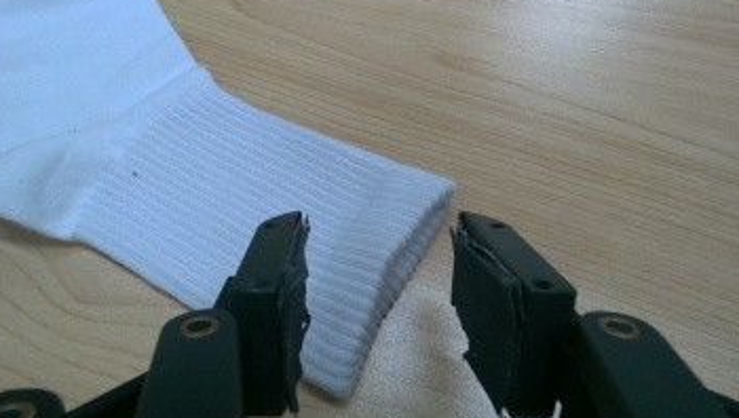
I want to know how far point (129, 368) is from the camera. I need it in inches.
5.0 in
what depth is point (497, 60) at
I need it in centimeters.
18.1 cm
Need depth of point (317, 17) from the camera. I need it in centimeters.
19.2 cm
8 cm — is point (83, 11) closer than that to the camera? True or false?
False
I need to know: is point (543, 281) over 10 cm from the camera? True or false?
False
